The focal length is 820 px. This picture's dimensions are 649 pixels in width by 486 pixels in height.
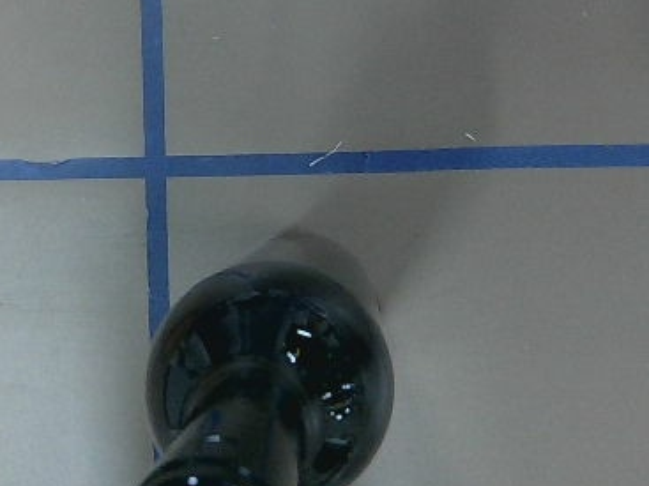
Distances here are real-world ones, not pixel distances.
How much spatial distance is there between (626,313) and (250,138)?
0.617 feet

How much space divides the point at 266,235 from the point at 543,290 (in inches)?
5.07

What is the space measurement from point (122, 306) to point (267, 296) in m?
0.182

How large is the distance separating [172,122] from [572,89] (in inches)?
7.11

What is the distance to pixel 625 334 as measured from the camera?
377 mm

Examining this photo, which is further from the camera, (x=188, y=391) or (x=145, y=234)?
(x=145, y=234)

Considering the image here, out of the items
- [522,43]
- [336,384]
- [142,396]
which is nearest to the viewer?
[336,384]

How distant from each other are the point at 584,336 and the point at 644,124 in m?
0.098

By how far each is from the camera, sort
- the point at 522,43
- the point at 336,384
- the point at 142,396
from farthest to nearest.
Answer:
the point at 142,396 → the point at 522,43 → the point at 336,384

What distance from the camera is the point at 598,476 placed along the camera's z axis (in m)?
0.385

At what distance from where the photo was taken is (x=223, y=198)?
0.379 meters

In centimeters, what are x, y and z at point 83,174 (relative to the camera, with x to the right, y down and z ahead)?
(-11.4, -3.3, 38.1)

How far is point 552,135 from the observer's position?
37.0cm

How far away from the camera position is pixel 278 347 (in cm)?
21.2

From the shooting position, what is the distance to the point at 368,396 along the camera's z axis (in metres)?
0.220

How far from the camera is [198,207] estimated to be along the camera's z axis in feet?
1.247

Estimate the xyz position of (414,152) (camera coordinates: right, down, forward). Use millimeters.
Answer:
(41, -41, 373)

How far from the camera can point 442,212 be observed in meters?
0.375

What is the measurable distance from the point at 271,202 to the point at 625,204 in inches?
6.23

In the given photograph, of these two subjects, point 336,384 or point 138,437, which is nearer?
point 336,384

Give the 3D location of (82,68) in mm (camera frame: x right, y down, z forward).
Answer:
(-113, -82, 376)

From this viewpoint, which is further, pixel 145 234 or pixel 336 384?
pixel 145 234

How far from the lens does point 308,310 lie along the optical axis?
8.65 inches
